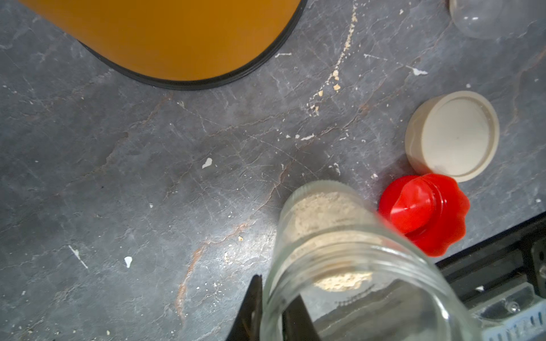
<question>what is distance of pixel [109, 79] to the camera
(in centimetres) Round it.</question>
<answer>Maybe 17 centimetres.</answer>
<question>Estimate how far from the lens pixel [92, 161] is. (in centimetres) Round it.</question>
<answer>Estimated at 17 centimetres.</answer>
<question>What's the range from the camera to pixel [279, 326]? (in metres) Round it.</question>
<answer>It's 0.07 metres away.</answer>
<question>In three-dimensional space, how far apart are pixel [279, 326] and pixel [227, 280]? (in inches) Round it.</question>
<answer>They're about 6 inches apart.</answer>
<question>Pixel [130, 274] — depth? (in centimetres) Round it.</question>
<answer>Close to 18 centimetres.</answer>
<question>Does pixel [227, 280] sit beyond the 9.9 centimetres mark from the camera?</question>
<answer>yes</answer>
